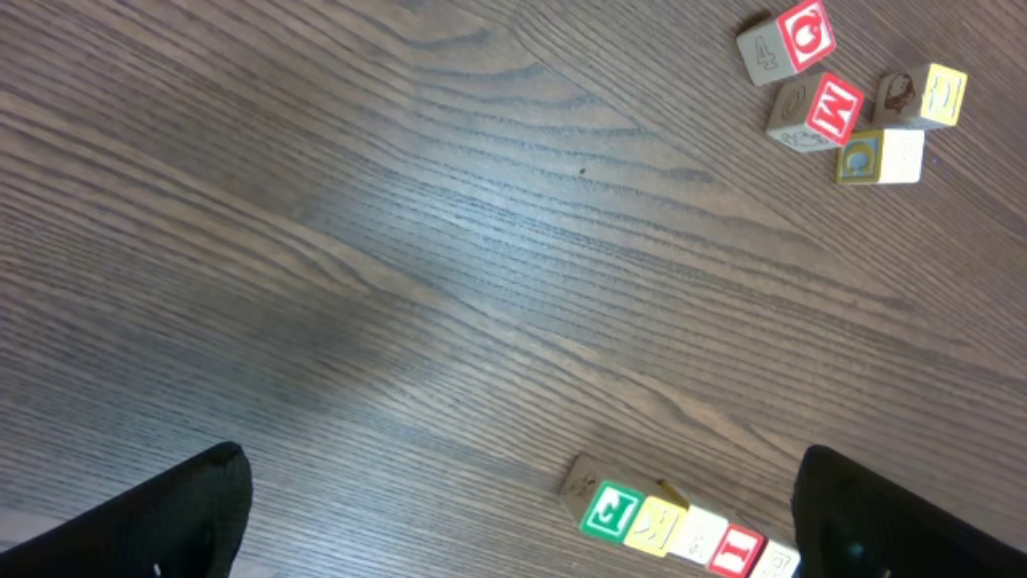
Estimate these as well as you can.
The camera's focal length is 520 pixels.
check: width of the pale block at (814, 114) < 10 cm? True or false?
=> True.
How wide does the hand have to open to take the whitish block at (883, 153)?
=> 3.0 cm.
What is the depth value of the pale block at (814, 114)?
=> 27.3 cm.
